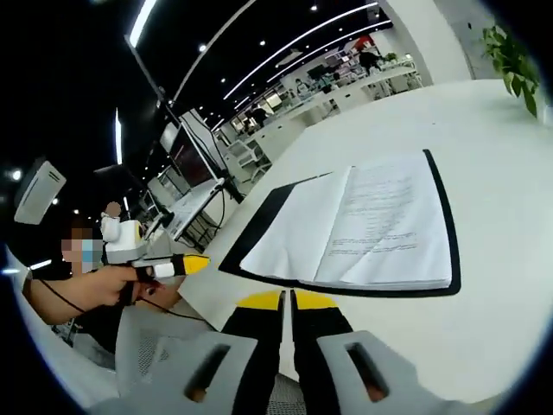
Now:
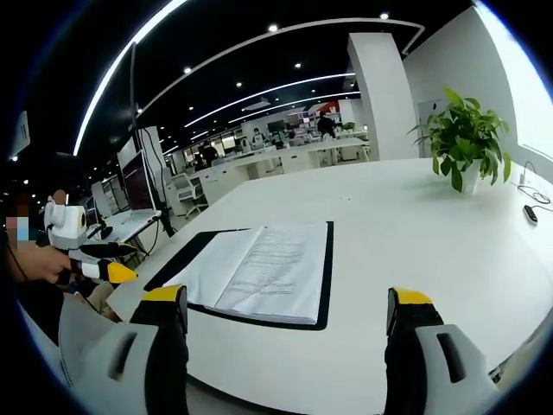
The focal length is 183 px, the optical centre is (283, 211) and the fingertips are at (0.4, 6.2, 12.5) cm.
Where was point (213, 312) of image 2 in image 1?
[312, 286]
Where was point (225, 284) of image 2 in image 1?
[322, 246]
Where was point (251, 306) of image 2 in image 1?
[366, 272]
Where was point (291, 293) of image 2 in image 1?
[415, 246]
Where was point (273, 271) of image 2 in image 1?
[382, 218]
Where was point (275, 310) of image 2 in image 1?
[400, 274]
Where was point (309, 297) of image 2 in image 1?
[439, 248]
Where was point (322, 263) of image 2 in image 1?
[439, 201]
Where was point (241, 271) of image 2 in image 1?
[341, 226]
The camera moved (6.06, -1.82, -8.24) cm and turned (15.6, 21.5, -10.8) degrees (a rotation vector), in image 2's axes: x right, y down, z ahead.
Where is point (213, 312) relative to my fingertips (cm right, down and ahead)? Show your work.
In image 1: (312, 286)
Lens distortion: too large to triangulate
Depth ≈ 28.5 cm
Right of the camera ≈ -13.1 cm
Down from the camera ≈ 18.8 cm
From the fingertips = (right, down, depth) − fingertips = (-13.1, 18.8, 28.5) − (0.4, 6.2, 12.5) = (-13.5, 12.6, 16.0) cm
Between the fingers? no
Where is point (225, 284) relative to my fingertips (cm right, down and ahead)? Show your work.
In image 1: (322, 246)
Lens distortion: too large to triangulate
Depth ≈ 34.2 cm
Right of the camera ≈ -12.1 cm
Down from the camera ≈ 14.9 cm
From the fingertips = (right, down, depth) − fingertips = (-12.1, 14.9, 34.2) − (0.4, 6.2, 12.5) = (-12.5, 8.7, 21.7) cm
Between the fingers? no
